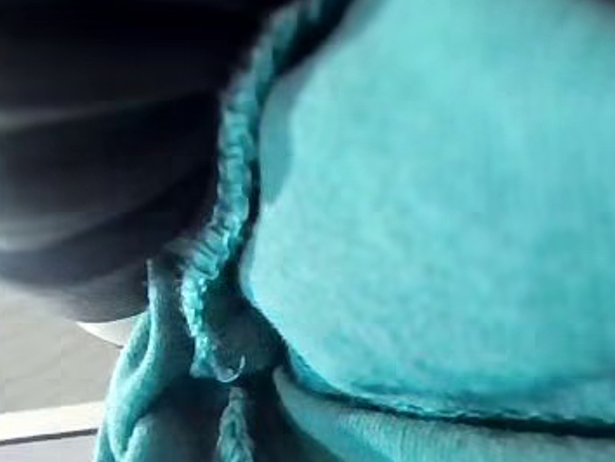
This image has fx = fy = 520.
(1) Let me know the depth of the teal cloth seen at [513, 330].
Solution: 0.048 meters
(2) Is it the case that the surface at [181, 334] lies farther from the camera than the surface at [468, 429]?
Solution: yes
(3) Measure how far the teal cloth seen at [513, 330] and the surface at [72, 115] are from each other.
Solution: 0.049 meters
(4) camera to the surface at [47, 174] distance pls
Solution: 0.063 meters
